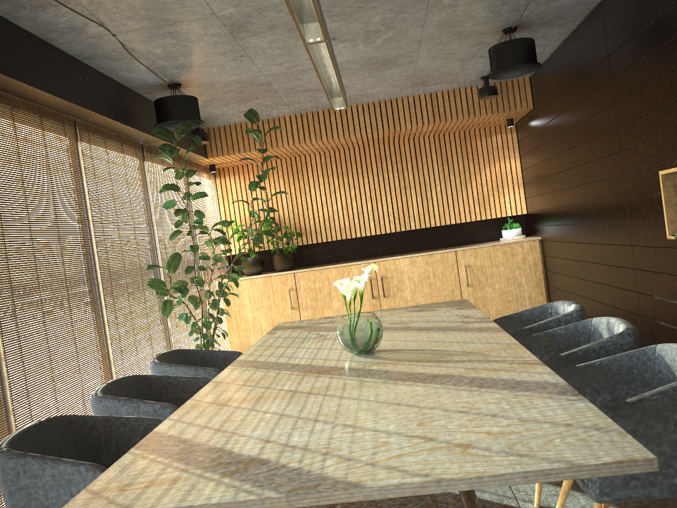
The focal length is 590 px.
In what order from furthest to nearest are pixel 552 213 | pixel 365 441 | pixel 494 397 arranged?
pixel 552 213 > pixel 494 397 > pixel 365 441

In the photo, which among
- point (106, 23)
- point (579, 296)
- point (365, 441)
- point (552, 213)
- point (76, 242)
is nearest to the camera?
point (365, 441)

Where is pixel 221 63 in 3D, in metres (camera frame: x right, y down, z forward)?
(-1.14, -1.84, 5.68)

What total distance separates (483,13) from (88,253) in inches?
164

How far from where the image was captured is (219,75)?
6050 millimetres

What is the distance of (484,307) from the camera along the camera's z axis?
8.73 m

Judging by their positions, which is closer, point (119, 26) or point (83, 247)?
point (119, 26)

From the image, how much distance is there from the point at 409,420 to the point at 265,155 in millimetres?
7056

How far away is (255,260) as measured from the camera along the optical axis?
916 cm

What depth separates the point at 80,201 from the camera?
5.23 m

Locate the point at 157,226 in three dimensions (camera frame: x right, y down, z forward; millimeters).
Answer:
(-2132, -322, 6889)

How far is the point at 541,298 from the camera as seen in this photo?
8668mm

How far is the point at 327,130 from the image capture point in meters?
8.30

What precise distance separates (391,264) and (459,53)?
3.40 metres

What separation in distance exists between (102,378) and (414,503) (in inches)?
120

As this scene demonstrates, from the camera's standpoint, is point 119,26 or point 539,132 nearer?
point 119,26

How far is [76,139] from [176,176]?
1.69 m

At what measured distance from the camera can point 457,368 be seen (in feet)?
9.75

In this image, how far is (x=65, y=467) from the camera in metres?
2.56

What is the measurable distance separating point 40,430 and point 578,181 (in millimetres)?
5884

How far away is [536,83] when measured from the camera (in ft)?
25.5

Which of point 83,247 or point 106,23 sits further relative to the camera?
point 83,247

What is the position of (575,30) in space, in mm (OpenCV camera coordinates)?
(2475, -2330, 6123)
